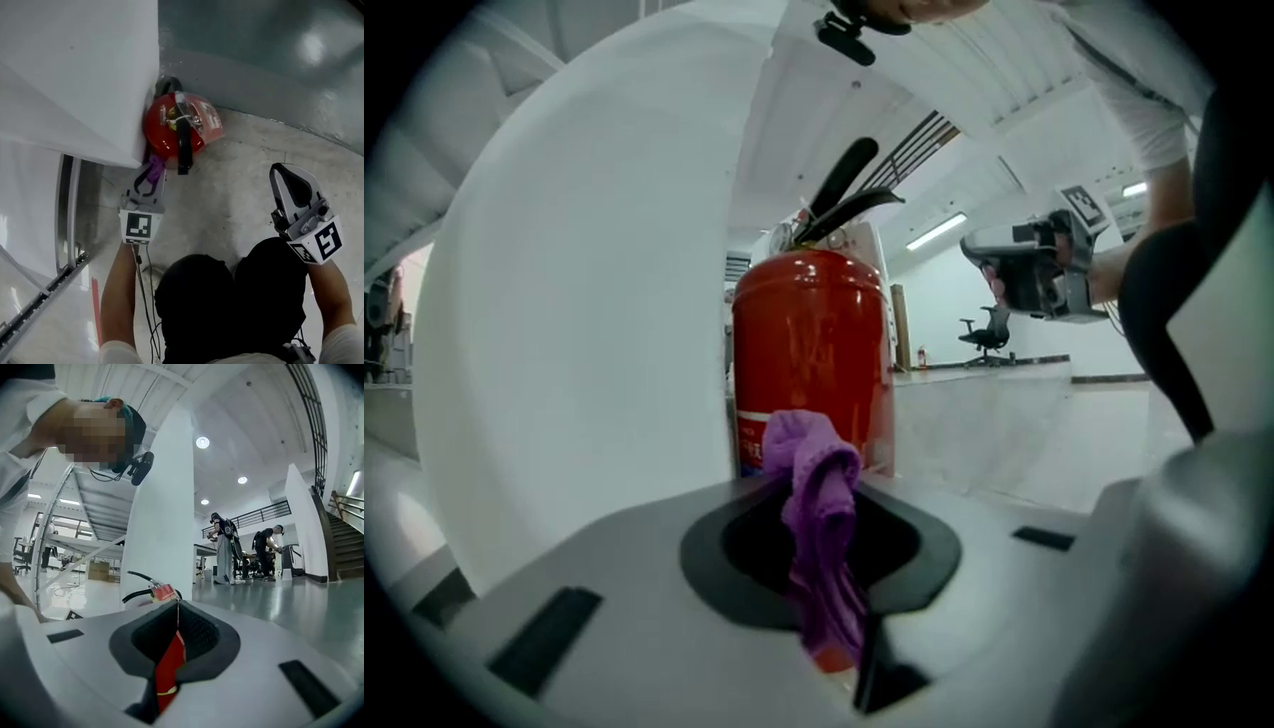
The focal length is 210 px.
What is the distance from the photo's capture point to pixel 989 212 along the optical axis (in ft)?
7.891

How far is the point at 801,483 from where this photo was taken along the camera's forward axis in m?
0.082

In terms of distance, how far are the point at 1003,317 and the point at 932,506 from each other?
3.077 m

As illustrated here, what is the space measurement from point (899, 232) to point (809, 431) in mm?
4203

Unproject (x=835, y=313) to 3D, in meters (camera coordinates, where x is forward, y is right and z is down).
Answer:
(0.121, 0.011, -0.030)

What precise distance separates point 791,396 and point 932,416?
14.25 inches

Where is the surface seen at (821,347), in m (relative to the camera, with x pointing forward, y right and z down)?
(0.119, 0.002, -0.010)

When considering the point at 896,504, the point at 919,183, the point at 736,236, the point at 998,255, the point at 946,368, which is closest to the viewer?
the point at 896,504

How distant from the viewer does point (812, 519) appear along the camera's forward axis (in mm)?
79

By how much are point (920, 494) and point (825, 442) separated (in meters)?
0.046

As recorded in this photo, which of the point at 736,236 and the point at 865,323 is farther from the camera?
the point at 736,236

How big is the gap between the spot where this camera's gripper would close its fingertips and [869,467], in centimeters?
3.0

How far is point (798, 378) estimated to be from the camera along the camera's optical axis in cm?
11.8

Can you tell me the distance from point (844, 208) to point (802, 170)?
625.3 centimetres

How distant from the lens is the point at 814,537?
0.078m

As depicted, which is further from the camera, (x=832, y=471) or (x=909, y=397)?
(x=909, y=397)

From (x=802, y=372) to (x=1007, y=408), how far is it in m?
0.755

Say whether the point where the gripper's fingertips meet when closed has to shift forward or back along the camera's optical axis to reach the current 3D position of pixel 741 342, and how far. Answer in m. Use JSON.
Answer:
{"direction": "forward", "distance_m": 0.025}

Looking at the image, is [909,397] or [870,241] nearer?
[870,241]

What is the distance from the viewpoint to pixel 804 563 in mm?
79

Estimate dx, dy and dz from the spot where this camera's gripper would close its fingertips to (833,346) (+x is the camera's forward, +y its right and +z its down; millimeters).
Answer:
(10, 2, -64)

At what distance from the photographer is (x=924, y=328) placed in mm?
3763

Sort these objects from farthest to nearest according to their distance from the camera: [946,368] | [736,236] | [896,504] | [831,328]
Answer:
[736,236], [946,368], [831,328], [896,504]

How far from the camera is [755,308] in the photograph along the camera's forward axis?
12.7cm

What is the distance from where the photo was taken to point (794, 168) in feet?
13.637

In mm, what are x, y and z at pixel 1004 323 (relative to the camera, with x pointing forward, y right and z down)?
(2080, 2256, -500)

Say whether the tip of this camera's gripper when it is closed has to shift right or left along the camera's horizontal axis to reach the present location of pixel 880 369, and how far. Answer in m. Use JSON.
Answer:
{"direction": "right", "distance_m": 0.032}
